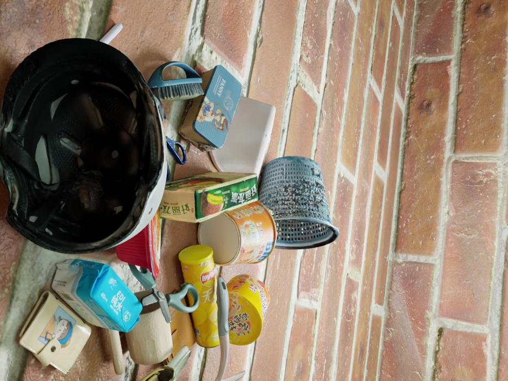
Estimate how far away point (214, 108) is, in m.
0.983
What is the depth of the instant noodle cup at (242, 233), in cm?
105.4
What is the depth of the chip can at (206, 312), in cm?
102.4
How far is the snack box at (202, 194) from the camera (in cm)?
97.6
